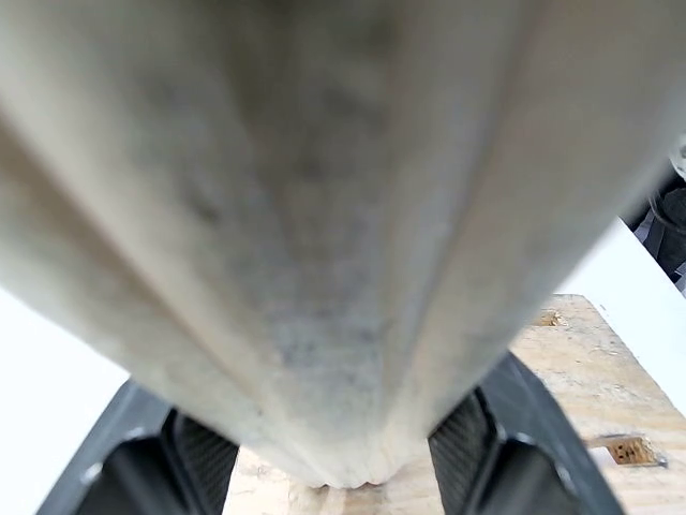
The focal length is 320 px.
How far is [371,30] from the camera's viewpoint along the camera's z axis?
2.8 centimetres

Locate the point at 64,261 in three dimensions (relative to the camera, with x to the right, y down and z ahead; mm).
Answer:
(-35, -2, 40)

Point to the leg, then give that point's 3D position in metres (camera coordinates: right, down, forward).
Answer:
(321,216), at (-0.003, -0.007, 0.037)

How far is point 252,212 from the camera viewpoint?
3.7 cm

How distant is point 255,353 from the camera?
5.2 cm

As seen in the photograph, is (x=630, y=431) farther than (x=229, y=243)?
Yes

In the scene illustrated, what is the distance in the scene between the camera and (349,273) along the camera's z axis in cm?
4.2

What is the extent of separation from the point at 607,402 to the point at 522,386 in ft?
0.375

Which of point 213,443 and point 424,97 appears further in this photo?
point 213,443

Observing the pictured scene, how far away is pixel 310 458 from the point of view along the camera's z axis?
0.075m

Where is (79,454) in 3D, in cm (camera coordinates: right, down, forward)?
(-4.2, 2.9, 5.1)

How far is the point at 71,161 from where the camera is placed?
35mm

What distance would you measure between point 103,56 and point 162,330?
3.4cm

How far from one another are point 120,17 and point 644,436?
19.1 cm

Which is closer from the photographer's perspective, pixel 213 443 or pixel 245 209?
pixel 245 209

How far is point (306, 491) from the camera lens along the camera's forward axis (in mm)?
100

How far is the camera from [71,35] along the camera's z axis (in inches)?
1.15
